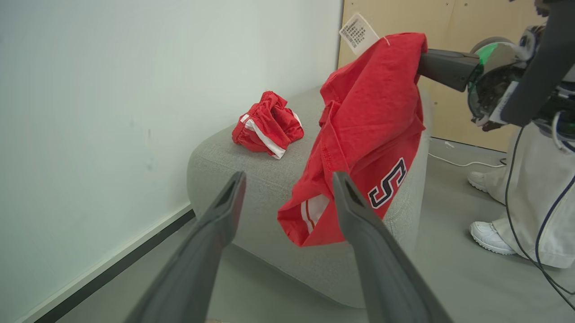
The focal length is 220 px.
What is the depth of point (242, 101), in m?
0.836
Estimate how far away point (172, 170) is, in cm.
66.3
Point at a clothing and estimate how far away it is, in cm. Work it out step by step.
Position in the image: (268, 129)
Opposite edges: (249, 110), (286, 147)
Apparent size = sqrt((286 - 249)^2 + (147 - 110)^2) = 52 px
Actual size ≈ 11.5 cm
Depth = focal length * actual size / apparent size = 220 * 11.5 / 52 = 48.7 cm
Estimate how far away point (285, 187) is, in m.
0.438
